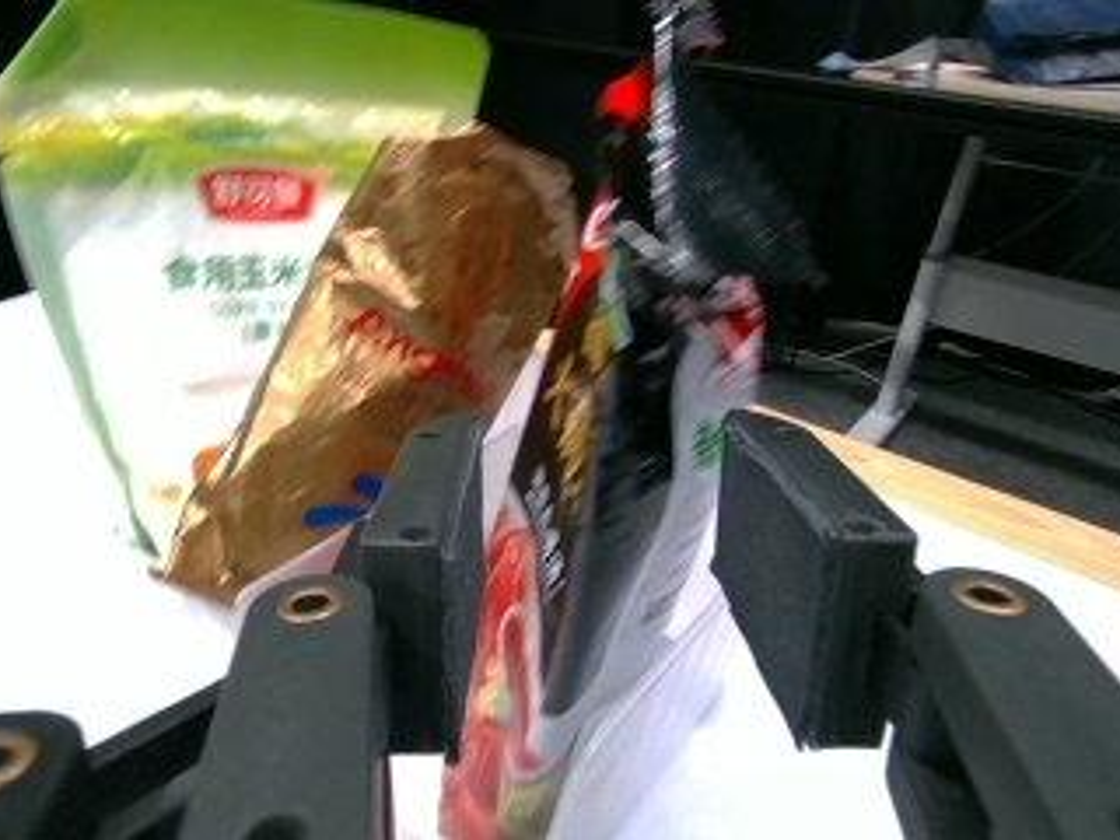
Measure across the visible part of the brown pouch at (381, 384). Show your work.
True size ≈ 14.8 cm
Edge pixels: (289, 559), (510, 142)
Size in pixels = sqrt((510 - 289)^2 + (559 - 142)^2) = 472 px
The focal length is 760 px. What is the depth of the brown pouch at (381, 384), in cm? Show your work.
Distance from the camera = focal length * true size / size in pixels = 760 * 14.8 / 472 = 23.8 cm
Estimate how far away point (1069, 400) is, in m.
1.749
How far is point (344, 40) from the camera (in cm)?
26.2
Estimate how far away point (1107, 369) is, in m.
1.414
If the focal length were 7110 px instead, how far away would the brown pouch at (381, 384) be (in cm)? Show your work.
Distance from the camera = focal length * true size / size in pixels = 7110 * 14.8 / 472 = 222.9 cm
